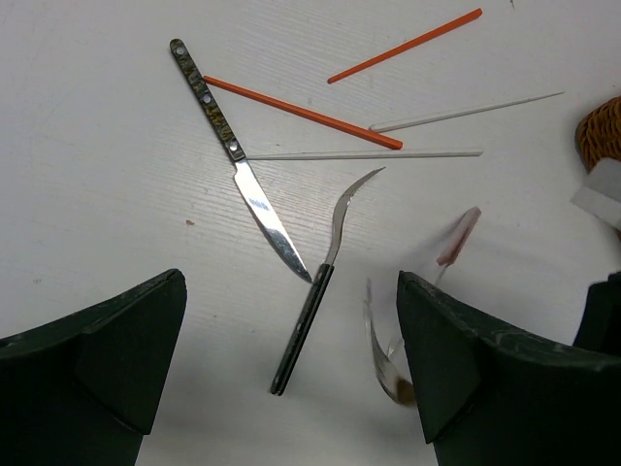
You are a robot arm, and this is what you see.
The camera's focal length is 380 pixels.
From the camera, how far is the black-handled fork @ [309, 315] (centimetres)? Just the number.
31.9
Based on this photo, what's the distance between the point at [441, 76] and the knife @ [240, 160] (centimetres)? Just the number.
22.1
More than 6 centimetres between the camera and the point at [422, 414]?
yes
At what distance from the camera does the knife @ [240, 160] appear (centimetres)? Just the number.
32.4
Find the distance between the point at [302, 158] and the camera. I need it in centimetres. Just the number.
33.7
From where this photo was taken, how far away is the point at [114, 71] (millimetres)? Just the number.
312
